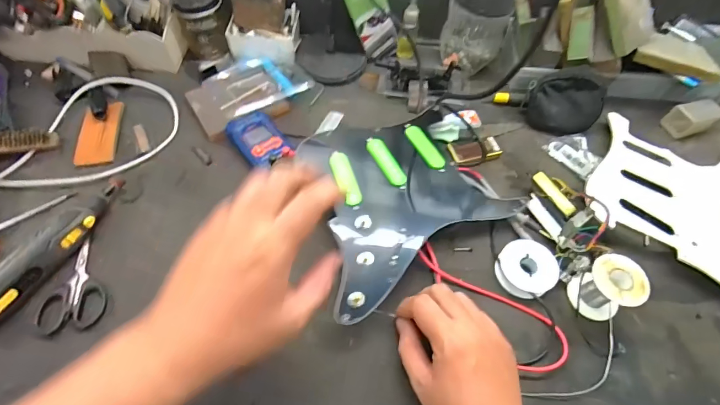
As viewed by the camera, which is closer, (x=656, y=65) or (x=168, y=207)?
(x=168, y=207)

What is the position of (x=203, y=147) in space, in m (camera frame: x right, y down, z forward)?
(-0.214, -0.076, 0.528)

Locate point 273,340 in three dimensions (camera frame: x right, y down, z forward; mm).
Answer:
(-60, 96, 267)

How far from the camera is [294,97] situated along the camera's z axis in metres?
0.570

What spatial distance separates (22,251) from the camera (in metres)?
0.399

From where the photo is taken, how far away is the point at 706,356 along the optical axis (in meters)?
0.402

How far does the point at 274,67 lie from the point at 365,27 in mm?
152

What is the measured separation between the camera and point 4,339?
1.270 feet

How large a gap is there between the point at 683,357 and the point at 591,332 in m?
0.094

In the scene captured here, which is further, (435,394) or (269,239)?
(435,394)

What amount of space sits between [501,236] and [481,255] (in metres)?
0.039

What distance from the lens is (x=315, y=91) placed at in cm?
58.5

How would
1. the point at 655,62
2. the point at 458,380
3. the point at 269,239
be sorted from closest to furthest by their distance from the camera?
the point at 269,239, the point at 458,380, the point at 655,62

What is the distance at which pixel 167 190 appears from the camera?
19.23 inches

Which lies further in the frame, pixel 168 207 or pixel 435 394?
pixel 168 207

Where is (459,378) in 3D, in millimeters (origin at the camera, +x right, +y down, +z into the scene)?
(82, 145, 317)

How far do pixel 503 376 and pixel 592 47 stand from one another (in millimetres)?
458

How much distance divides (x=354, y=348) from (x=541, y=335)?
0.650 feet

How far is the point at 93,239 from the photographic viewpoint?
448mm

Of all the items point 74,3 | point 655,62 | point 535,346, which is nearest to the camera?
point 535,346

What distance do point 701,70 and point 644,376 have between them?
1.328 feet

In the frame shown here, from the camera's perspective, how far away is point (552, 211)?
1.497 ft

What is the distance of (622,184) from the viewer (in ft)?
1.589
